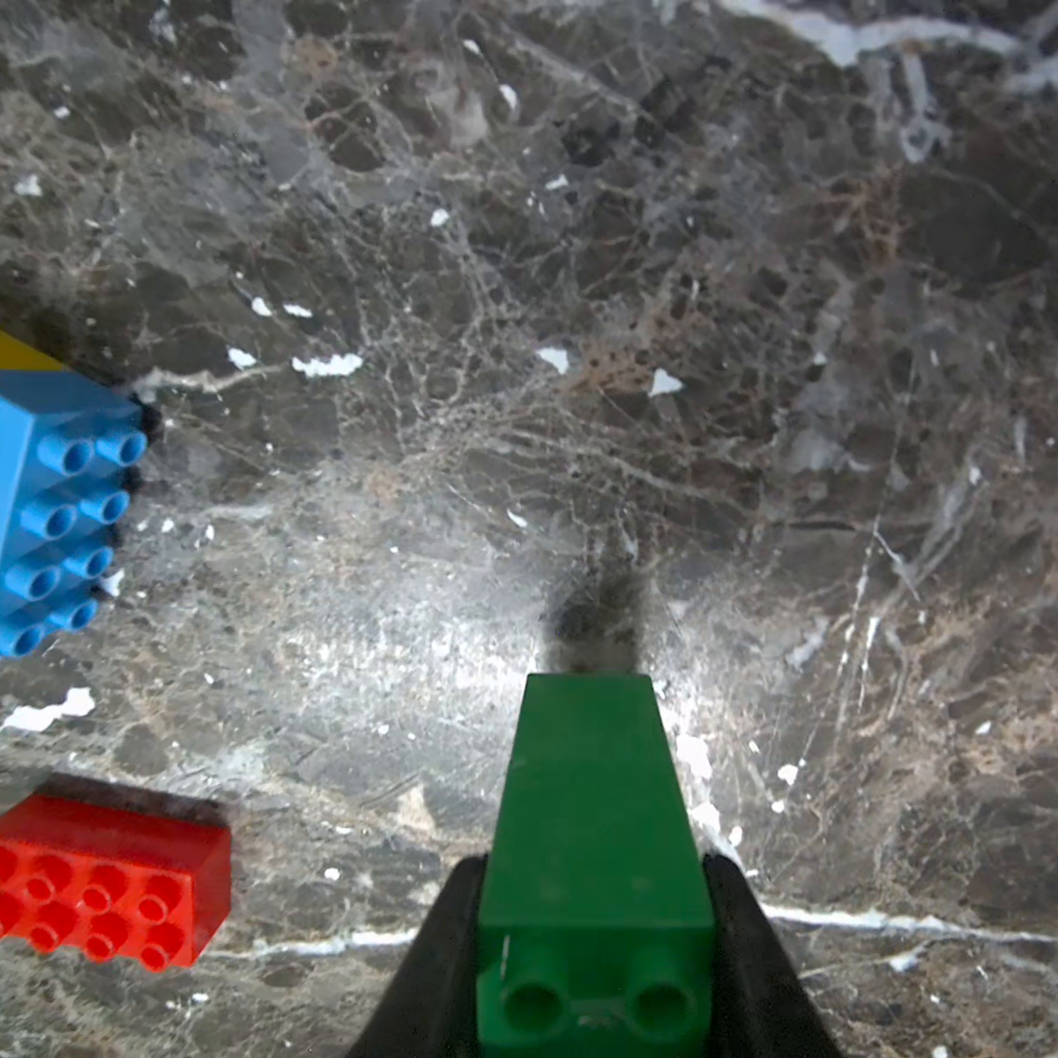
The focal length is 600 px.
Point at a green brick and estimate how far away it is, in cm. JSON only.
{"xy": [593, 901], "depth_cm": 7.8}
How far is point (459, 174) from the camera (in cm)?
14.0
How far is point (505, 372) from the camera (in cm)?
15.0
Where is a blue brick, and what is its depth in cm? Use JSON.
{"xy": [35, 435], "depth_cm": 12.8}
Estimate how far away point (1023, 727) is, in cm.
16.9
